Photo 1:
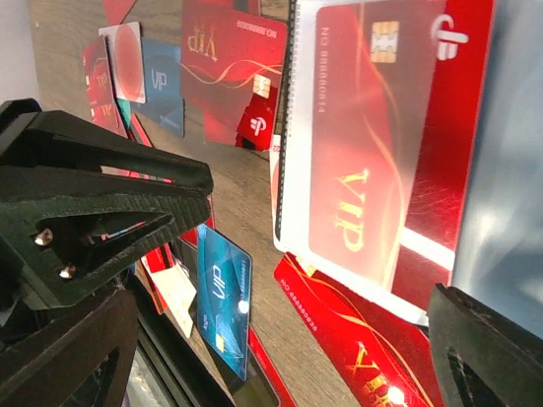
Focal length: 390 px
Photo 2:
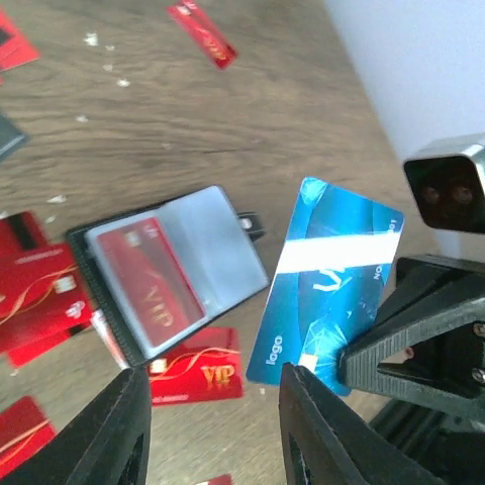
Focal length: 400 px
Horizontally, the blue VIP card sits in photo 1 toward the left.
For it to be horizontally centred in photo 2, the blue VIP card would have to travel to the left.
